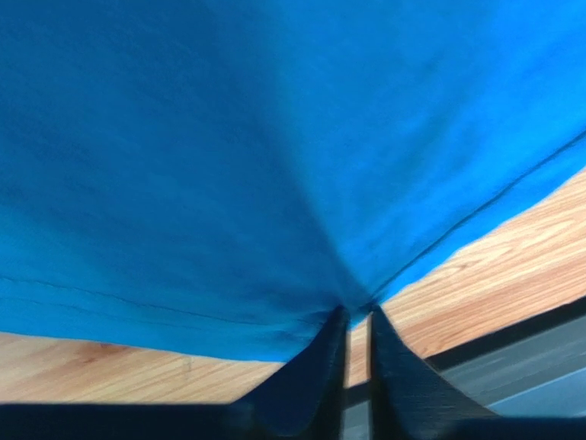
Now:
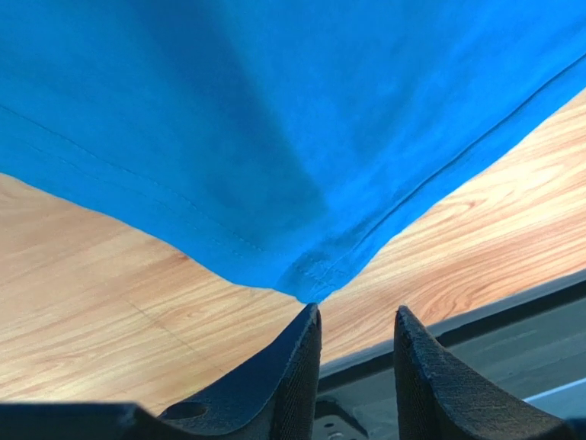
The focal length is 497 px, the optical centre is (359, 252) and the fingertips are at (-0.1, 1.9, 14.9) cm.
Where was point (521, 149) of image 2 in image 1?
[537, 208]
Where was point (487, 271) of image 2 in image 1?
[467, 319]
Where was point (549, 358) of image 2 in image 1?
[512, 375]
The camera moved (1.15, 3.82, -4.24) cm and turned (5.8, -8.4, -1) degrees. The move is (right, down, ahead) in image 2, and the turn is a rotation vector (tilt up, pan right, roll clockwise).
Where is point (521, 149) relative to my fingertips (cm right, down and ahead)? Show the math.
Same point in image 1: (537, 208)
Lens distortion: small
Corrected for the turn = (537, 208) rotated by (-5.8, 8.4, 1) degrees = (624, 261)
Parallax in y = 261 − 149 = 112 px
Pixels from centre = 261 − 252 = 9 px
Depth = (focal length × move down − pixels from centre × move ahead) ÷ parallax = (497 × 3.82 − 9 × (-4.24)) ÷ 112 = (1898.54 − (-38.16)) ÷ 112 = 1936.7 ÷ 112 = 17.3 cm
Right of the camera = (x − centre x) × depth ÷ focal length = (521 − 359) × 17.3 ÷ 497 = 5.6 cm
Down from the camera = (y − centre y) × depth ÷ focal length = (149 − 252) × 17.3 ÷ 497 = -3.6 cm
From the fingertips = (right, down, depth) − fingertips = (5.6, -3.6, 17.3) − (-0.1, 1.9, 14.9) = (5.7, -5.5, 2.4) cm
Is that point where the fingertips would close? no
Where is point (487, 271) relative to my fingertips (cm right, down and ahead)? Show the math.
Same point in image 1: (467, 319)
Lens distortion: small
Corrected for the turn = (467, 319) rotated by (-5.8, 8.4, 1) degrees = (548, 378)
Parallax in y = 378 − 271 = 107 px
Pixels from centre = 378 − 252 = 126 px
Depth = (focal length × move down − pixels from centre × move ahead) ÷ parallax = (497 × 3.82 − 126 × (-4.24)) ÷ 107 = (1898.54 − (-534.24)) ÷ 107 = 2432.78 ÷ 107 = 22.7 cm
Right of the camera = (x − centre x) × depth ÷ focal length = (487 − 359) × 22.7 ÷ 497 = 5.8 cm
Down from the camera = (y − centre y) × depth ÷ focal length = (271 − 252) × 22.7 ÷ 497 = 0.9 cm
From the fingertips = (right, down, depth) − fingertips = (5.8, 0.9, 22.7) − (-0.1, 1.9, 14.9) = (5.9, -1.0, 7.8) cm
Is that point where the fingertips would close? no
